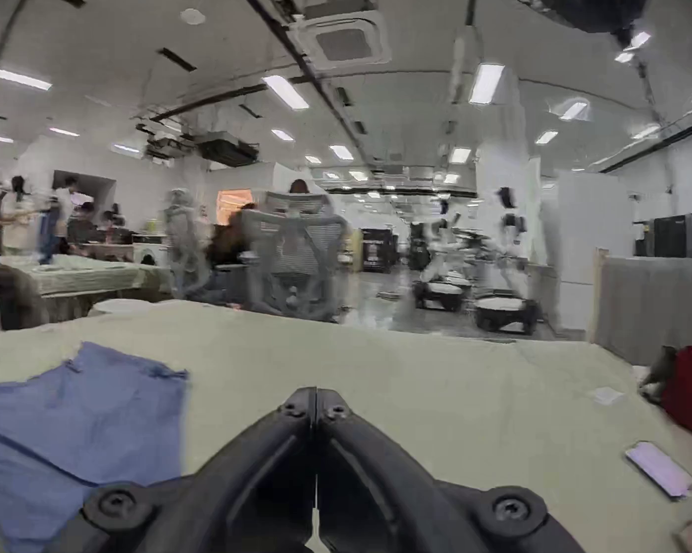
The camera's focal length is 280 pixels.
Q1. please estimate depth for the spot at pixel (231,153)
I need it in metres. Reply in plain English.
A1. The spot at pixel (231,153) lies at roughly 6.31 metres from the camera.

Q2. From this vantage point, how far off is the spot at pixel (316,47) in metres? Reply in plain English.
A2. The depth at the spot at pixel (316,47) is 2.68 metres.

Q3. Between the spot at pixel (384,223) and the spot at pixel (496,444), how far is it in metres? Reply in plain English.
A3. The spot at pixel (384,223) lies at a distance from the spot at pixel (496,444) of about 7.17 metres.

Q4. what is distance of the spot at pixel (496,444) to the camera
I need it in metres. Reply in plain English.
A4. The depth at the spot at pixel (496,444) is 0.39 metres.

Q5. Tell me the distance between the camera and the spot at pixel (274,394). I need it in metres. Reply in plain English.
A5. From the lens, the spot at pixel (274,394) is about 0.55 metres away.

